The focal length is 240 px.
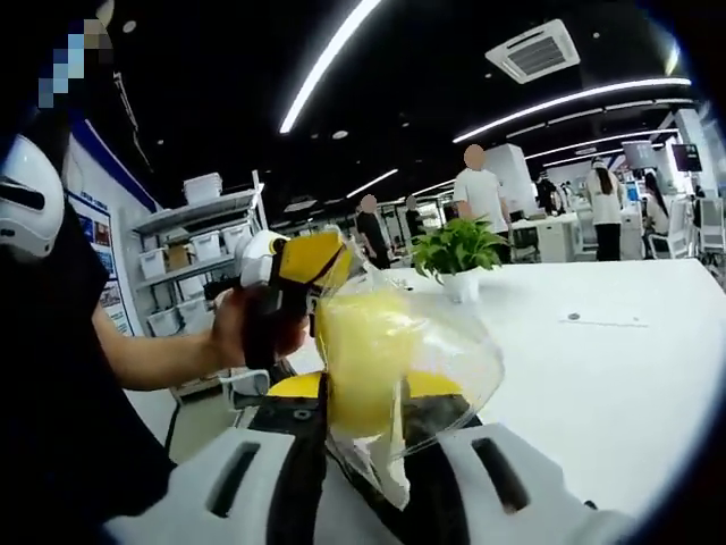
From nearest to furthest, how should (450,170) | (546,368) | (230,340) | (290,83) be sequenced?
(230,340), (546,368), (290,83), (450,170)

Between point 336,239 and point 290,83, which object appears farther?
point 290,83

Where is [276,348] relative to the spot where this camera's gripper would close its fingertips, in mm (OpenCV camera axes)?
(-100, 23, 90)

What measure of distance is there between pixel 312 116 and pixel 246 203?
157.5cm

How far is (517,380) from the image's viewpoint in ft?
1.189

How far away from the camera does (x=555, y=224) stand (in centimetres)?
230.9

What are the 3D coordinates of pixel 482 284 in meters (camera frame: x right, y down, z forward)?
(0.536, 0.070, 0.996)

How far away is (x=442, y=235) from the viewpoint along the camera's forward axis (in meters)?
0.803

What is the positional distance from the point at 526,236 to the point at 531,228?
164 mm

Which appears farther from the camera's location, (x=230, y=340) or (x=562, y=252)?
(x=562, y=252)

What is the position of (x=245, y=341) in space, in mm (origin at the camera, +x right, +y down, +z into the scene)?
(-123, 74, 217)

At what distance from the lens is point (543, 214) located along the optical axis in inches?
110.32

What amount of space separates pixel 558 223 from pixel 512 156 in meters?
3.067

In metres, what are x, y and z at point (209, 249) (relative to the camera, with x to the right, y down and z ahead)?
(-1.388, -0.177, 1.805)

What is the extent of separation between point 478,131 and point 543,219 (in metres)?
2.001

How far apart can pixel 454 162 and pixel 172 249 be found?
5.891m

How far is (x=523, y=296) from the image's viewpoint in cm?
72.0

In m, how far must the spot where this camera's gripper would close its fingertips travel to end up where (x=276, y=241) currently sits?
0.185

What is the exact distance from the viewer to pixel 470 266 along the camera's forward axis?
80.3 cm

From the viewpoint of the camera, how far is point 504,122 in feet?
9.940

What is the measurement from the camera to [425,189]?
568.9 cm

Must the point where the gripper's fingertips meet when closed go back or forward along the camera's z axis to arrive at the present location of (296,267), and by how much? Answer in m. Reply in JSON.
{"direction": "forward", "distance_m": 0.024}

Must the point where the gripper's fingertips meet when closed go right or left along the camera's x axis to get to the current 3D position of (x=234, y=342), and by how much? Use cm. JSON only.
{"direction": "left", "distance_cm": 14.9}

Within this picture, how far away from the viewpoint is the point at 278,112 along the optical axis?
7.950 ft

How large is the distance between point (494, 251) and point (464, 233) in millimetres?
155

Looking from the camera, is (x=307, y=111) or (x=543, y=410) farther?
(x=307, y=111)

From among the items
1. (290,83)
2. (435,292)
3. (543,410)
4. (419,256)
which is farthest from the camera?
(290,83)
